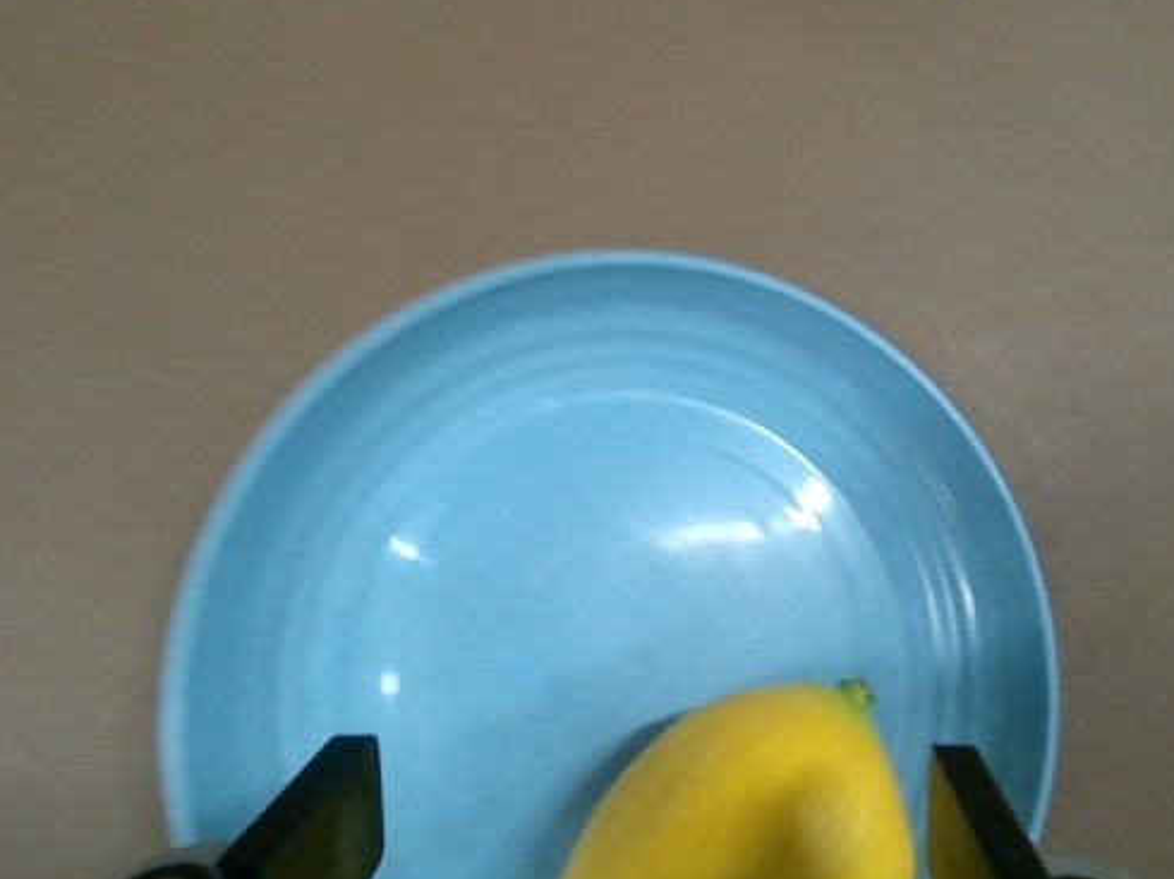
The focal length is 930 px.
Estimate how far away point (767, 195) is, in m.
0.258
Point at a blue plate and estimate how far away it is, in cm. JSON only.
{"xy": [602, 492], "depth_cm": 22.7}
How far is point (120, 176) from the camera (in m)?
0.227
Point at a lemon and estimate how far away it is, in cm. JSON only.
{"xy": [741, 870], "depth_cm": 16.3}
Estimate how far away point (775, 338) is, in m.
0.233
